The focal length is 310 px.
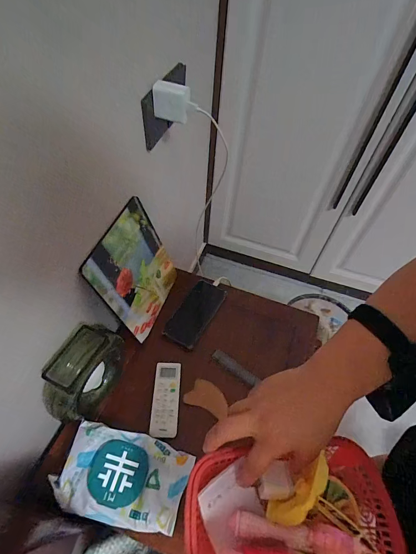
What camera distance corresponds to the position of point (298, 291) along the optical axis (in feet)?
4.844

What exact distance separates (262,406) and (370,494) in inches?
6.65

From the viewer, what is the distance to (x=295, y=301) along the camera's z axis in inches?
41.23

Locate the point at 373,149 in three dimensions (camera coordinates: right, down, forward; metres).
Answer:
(0.464, -0.360, 0.885)

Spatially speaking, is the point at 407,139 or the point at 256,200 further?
the point at 256,200

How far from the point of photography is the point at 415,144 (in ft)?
2.780

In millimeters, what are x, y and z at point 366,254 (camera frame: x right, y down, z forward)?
(616, -90, 1224)

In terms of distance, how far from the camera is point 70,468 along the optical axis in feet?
1.565

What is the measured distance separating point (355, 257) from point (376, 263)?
83 mm

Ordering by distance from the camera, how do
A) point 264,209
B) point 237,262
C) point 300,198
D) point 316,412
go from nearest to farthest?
1. point 316,412
2. point 300,198
3. point 264,209
4. point 237,262

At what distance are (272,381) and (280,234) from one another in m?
1.013

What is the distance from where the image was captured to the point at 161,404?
0.579 m

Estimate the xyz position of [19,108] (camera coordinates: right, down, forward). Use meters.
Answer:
(-0.411, -0.368, 0.686)

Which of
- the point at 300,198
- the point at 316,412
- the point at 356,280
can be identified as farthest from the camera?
the point at 356,280

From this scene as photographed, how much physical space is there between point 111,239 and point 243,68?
1.353ft

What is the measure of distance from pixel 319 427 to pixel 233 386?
0.334 m

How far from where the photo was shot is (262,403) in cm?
32.3

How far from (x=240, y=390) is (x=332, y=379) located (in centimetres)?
33.9

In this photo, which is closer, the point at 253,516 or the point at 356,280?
the point at 253,516

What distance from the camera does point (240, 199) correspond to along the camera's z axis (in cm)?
117.6

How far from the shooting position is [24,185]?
0.827 metres

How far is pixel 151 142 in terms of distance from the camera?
649mm
